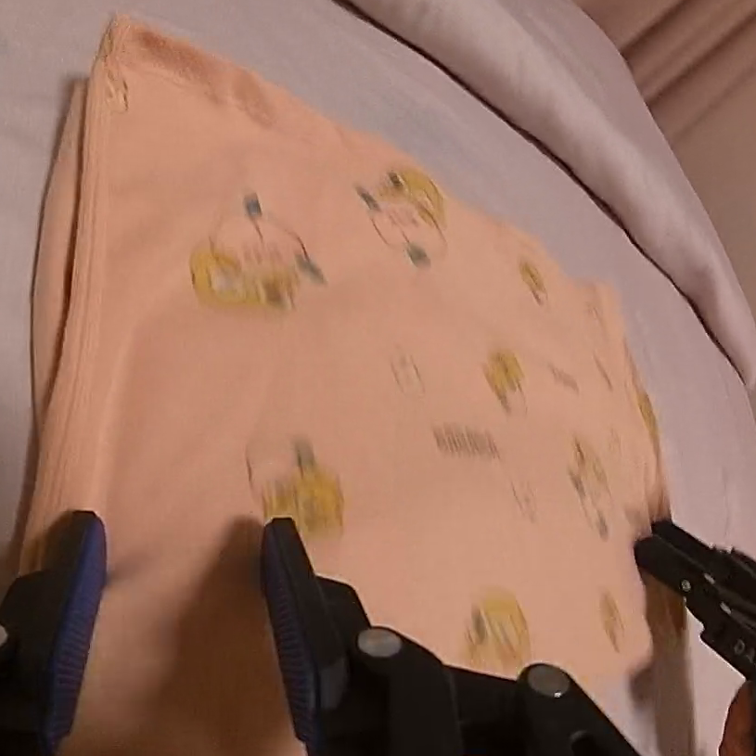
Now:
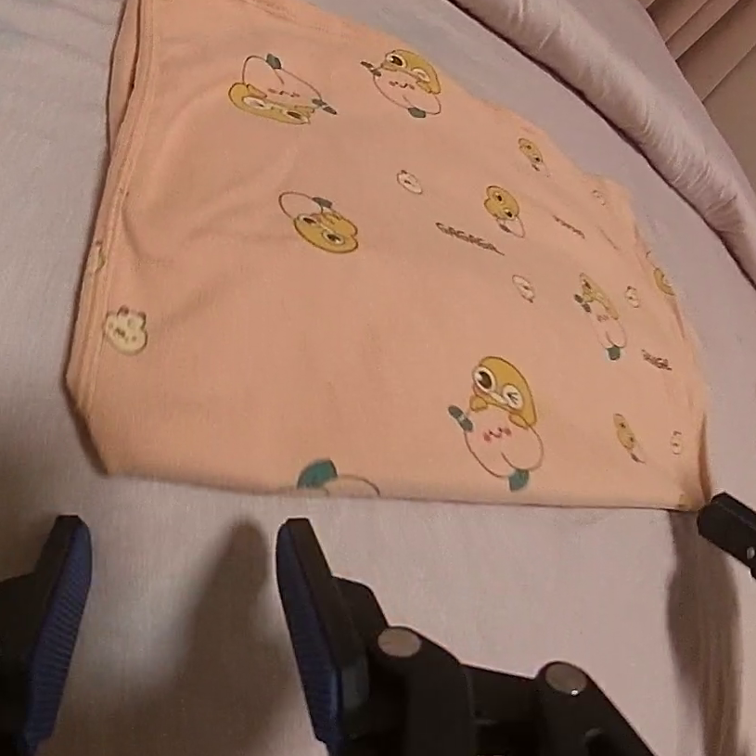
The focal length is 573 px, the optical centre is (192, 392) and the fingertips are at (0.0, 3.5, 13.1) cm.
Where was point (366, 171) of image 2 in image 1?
[358, 373]
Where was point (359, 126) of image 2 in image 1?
[350, 295]
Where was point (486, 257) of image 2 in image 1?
[485, 470]
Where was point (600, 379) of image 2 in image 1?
[590, 569]
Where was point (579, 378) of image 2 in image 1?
[571, 580]
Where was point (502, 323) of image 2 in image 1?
[499, 554]
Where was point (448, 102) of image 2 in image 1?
[451, 234]
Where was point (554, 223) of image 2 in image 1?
[551, 379]
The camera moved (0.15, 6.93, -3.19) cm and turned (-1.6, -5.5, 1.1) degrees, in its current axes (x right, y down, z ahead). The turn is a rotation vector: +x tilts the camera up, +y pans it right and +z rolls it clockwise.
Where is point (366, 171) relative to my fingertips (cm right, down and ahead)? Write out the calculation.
Same point in image 1: (358, 373)
Lens distortion: too large to triangulate
Estimated depth ~ 19.0 cm
Right of the camera ~ 6.3 cm
Down from the camera ~ -8.0 cm
Offset = (right, down, depth) - fingertips = (6.3, -8.0, 19.0) - (0.0, 3.5, 13.1) = (6.3, -11.5, 5.9) cm
Between the fingers? no
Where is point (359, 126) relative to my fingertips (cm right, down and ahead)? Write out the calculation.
Same point in image 1: (350, 295)
Lens distortion: too large to triangulate
Estimated depth ~ 20.0 cm
Right of the camera ~ 6.5 cm
Down from the camera ~ -10.4 cm
Offset = (right, down, depth) - fingertips = (6.5, -10.4, 20.0) - (0.0, 3.5, 13.1) = (6.5, -13.9, 6.9) cm
Between the fingers? no
